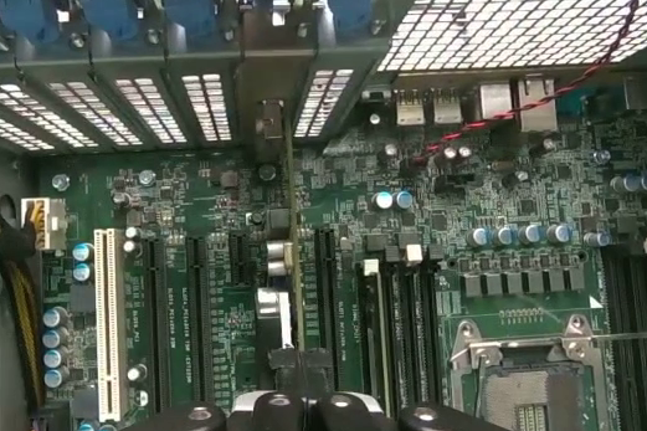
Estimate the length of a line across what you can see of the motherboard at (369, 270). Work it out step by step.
Real size ~ 27.6 cm
Edge pixels: (44, 254), (606, 282)
Size in pixels = sqrt((606 - 44)**2 + (282 - 254)**2) = 563 px
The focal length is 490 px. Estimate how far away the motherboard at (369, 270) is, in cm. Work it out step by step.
Depth = focal length * real size / size in pixels = 490 * 27.6 / 563 = 24.0 cm
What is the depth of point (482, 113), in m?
0.220
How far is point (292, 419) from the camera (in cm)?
10.1
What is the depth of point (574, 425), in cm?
23.3
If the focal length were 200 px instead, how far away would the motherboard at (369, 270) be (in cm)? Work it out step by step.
Depth = focal length * real size / size in pixels = 200 * 27.6 / 563 = 9.8 cm
